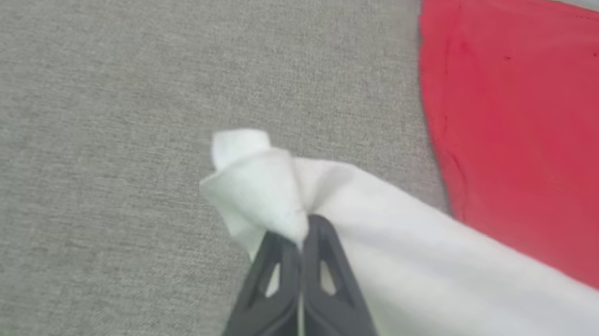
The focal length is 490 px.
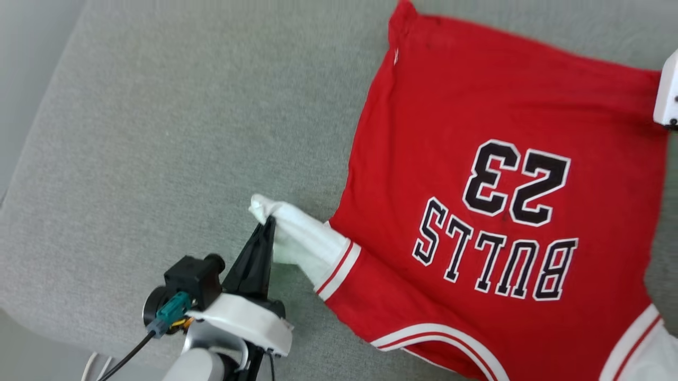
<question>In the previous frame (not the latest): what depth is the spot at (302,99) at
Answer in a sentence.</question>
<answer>Measured from the camera, the spot at (302,99) is 22.1 cm away.</answer>
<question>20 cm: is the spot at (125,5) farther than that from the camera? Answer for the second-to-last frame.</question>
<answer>yes</answer>
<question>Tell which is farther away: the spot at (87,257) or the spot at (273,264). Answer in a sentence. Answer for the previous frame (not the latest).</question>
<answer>Of the pair the spot at (87,257) and the spot at (273,264), the one farther out is the spot at (87,257).</answer>
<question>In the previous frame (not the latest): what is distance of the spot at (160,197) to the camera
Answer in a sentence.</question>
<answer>The camera is separated from the spot at (160,197) by 17.4 cm.</answer>
